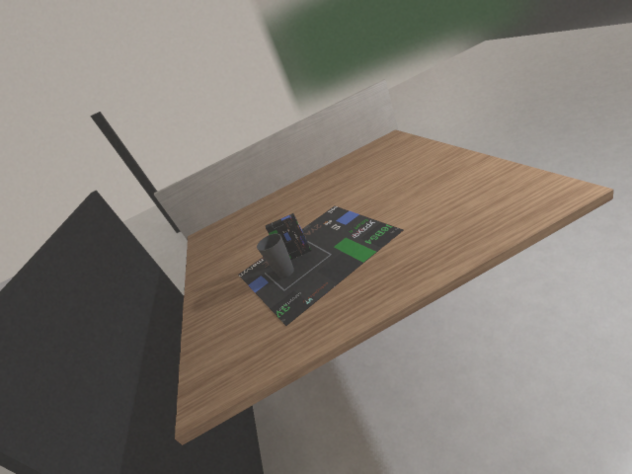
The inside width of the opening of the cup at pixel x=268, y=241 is 6.2 cm.
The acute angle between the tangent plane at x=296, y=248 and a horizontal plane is 90 degrees.
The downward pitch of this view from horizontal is 31 degrees.
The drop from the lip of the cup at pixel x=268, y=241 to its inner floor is 9.7 cm.
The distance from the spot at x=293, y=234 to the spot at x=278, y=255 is 8.6 cm.
